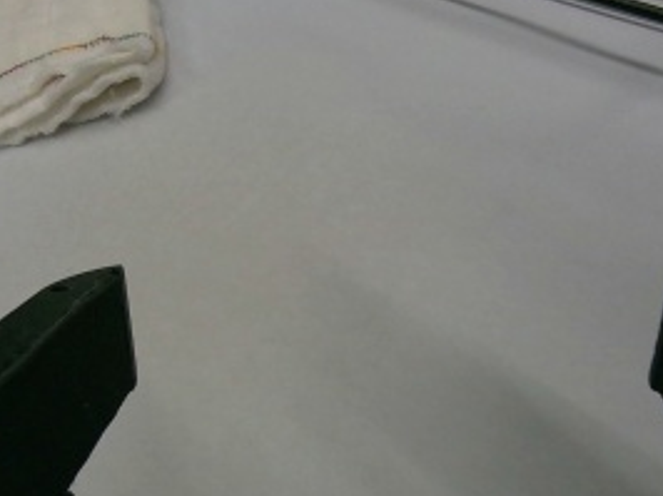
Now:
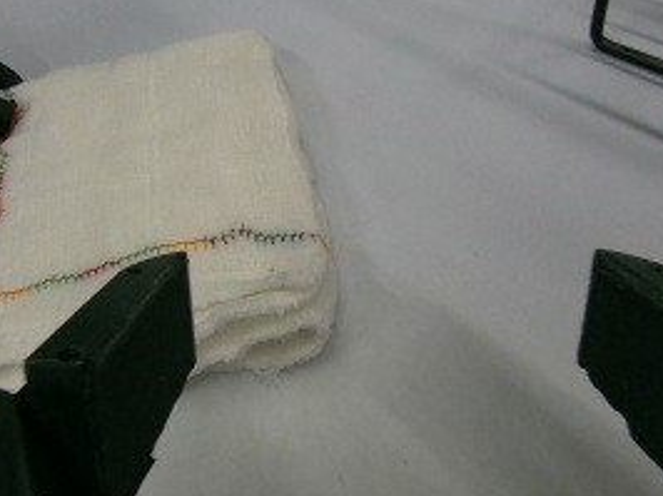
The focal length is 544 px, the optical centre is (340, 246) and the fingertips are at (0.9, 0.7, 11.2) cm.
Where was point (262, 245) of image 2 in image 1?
[114, 43]
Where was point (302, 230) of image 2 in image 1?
[139, 31]
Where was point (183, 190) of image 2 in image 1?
[69, 24]
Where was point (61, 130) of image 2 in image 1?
out of view
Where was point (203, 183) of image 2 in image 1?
[82, 18]
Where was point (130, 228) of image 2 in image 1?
[33, 46]
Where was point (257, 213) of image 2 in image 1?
[114, 27]
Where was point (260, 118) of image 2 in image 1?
out of view
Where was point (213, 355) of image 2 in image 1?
[78, 98]
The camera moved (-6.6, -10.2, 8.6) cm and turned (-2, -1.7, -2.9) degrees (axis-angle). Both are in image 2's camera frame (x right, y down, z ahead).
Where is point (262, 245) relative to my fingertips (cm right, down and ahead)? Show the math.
Match in image 1: (114, 43)
Lens distortion: small
Corrected for the turn = (114, 43) rotated by (2, 1.7, 2.9) degrees = (141, 13)
Shift in y = 13 - 245 = -232 px
Pixels from centre = 13 - 246 = -233 px
Depth = (focal length * move down - pixels from centre * move ahead) / shift = (544 * (-10.2) - (-233) * 8.6) / (-232) = (-5548.8 - (-2003.8)) / (-232) = -3545 / (-232) = 15.3 cm
Right of the camera = (x - centre x) * depth / focal length = (262 - 340) * 15.3 / 544 = -2.2 cm
Down from the camera = (y - centre y) * depth / focal length = (245 - 246) * 15.3 / 544 = 0.0 cm
Offset = (right, down, depth) - fingertips = (-2.2, 0.0, 15.3) - (0.9, 0.7, 11.2) = (-3.1, -0.7, 4.1) cm
Would closing now pinch that exact spot? no
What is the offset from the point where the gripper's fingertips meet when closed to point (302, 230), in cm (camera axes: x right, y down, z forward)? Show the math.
Match in image 1: (139, 31)
Lens distortion: small
Corrected for the turn = (139, 31) rotated by (2, 1.7, 2.9) degrees = (166, 1)
Shift in y = 1 - 230 = -229 px
Pixels from centre = 1 - 246 = -245 px
Depth = (focal length * move down - pixels from centre * move ahead) / shift = (544 * (-10.2) - (-245) * 8.6) / (-229) = (-5548.8 - (-2107)) / (-229) = -3441.8 / (-229) = 15.0 cm
Right of the camera = (x - centre x) * depth / focal length = (302 - 340) * 15.0 / 544 = -1.0 cm
Down from the camera = (y - centre y) * depth / focal length = (230 - 246) * 15.0 / 544 = -0.4 cm
Offset = (right, down, depth) - fingertips = (-1.0, -0.4, 15.0) - (0.9, 0.7, 11.2) = (-1.9, -1.1, 3.8) cm
Would closing now pinch that exact spot? no
